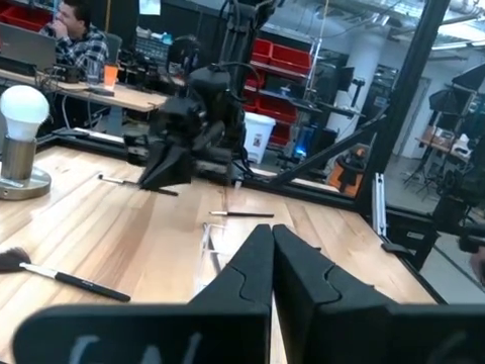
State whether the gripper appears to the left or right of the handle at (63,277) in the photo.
right
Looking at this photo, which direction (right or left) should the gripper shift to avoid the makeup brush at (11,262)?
right
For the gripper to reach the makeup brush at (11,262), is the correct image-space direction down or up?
down
